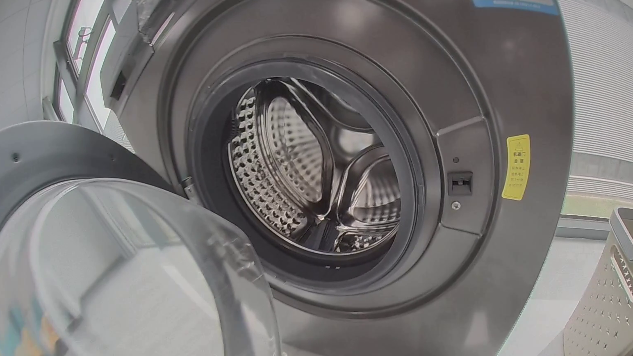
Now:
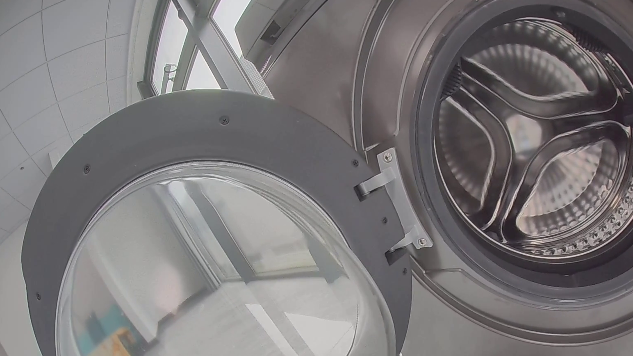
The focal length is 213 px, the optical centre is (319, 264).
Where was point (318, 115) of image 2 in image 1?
[149, 158]
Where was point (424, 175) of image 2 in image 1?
[208, 205]
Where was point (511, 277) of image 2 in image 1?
[277, 270]
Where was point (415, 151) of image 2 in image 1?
[199, 190]
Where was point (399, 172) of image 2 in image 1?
[197, 201]
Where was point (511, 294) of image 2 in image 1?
[281, 281]
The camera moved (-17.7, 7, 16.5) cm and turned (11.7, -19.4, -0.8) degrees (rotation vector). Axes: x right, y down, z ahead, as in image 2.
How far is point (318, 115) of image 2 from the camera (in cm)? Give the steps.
In image 1: (149, 158)
Lens distortion: too large to triangulate
Depth ~ 23.8 cm
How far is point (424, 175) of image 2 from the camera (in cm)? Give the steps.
In image 1: (208, 205)
Lens distortion: too large to triangulate
Depth ~ 20.7 cm
